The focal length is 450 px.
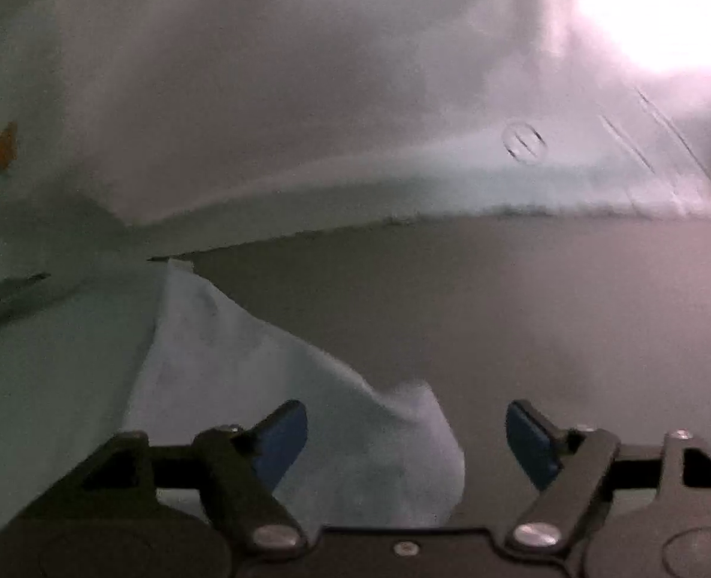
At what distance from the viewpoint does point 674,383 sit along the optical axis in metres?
0.16

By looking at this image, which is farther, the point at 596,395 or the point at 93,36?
the point at 93,36

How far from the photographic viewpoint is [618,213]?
10.76 inches

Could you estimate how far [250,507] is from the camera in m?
0.06

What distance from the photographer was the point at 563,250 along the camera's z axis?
0.25 metres

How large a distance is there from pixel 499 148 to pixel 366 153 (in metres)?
0.10

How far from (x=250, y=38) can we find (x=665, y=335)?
31.9 cm

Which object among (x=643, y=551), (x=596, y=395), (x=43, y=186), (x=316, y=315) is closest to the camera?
(x=643, y=551)

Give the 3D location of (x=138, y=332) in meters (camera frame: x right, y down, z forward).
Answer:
(-0.145, 0.028, 0.269)

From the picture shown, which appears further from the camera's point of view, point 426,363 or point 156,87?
point 156,87

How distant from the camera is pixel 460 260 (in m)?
0.27

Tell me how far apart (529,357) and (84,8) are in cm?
40.2

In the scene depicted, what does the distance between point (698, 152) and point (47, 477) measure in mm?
490

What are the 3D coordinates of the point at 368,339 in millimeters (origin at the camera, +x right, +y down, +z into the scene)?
(7, 26, 231)

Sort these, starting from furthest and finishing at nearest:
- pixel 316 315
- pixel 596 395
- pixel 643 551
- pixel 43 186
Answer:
1. pixel 43 186
2. pixel 316 315
3. pixel 596 395
4. pixel 643 551

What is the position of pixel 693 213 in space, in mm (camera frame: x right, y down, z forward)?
(246, -58, 255)

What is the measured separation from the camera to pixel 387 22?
0.846ft

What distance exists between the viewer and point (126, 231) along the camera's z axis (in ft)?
1.28

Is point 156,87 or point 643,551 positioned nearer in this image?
point 643,551

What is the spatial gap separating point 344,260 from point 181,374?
12.8 cm

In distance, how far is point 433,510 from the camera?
5.69 inches

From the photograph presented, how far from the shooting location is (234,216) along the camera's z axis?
36.0 cm

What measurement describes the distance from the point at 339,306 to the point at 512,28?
0.709ft
